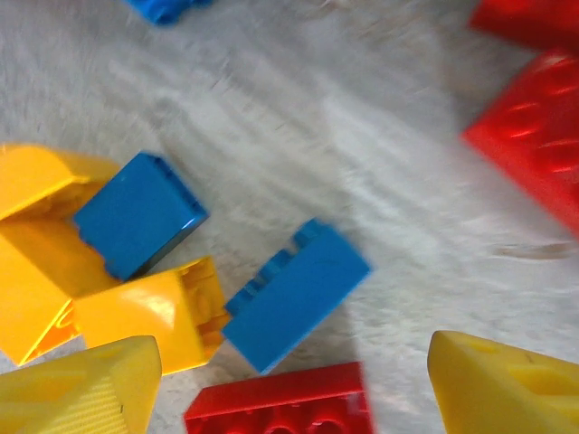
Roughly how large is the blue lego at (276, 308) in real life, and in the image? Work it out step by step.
Physical span ≈ 5.1 cm
Edge pixels: (237, 350), (346, 238)
Span in the image = √((346 - 237)² + (350 - 238)²) = 156 px
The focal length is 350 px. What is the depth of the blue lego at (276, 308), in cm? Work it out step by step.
Distance from the camera = focal length × physical span / span in the image = 350 × 5.1 / 156 = 11.4 cm
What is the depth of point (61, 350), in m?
0.151
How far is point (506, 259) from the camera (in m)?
0.127
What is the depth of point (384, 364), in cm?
13.4
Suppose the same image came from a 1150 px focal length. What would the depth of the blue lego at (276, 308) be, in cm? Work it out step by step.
Distance from the camera = focal length × physical span / span in the image = 1150 × 5.1 / 156 = 37.6 cm
